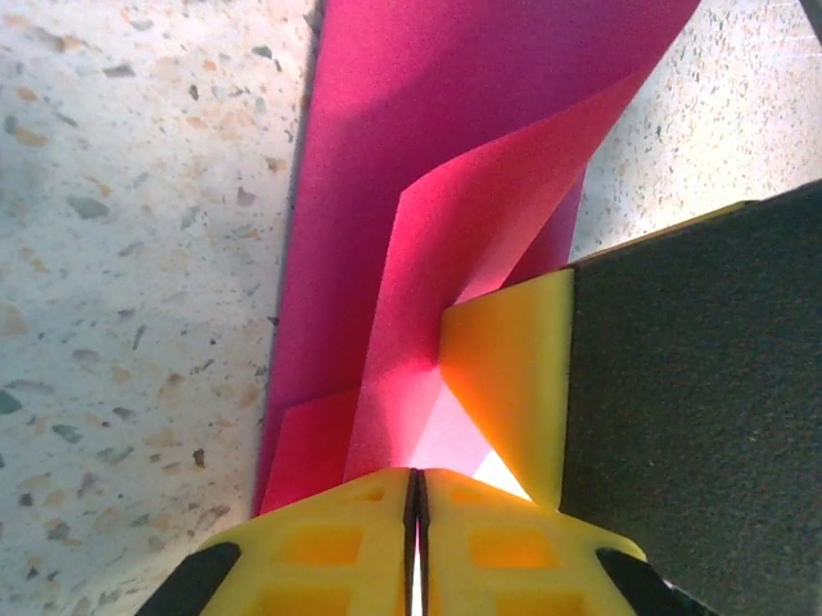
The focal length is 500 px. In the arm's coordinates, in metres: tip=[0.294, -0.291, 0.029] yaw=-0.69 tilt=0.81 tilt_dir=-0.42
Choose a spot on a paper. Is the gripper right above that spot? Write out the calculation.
Paper: at (469, 108)
Spot straight below the gripper: (360, 454)
Gap right in the picture ≈ 0.031 m
Gap up in the picture ≈ 0.070 m
Picture right, in the arm's axes = (cos(yaw), sin(yaw)) = (cos(-0.69), sin(-0.69)) = (0.771, -0.637)
Picture up, in the arm's axes = (-sin(yaw), cos(yaw)) = (0.637, 0.771)
Move = gap right × picture right + gap up × picture up = 0.031 × (0.771, -0.637) + 0.070 × (0.637, 0.771) = (0.068, 0.034) m
Target = tip + move = (0.294, -0.291) + (0.068, 0.034) = (0.362, -0.257) m
Distance to move = √(0.068² + 0.034²) = 0.076 m
Lined up (within 0.02 m)? 0.076 ≥ 0.02, so no
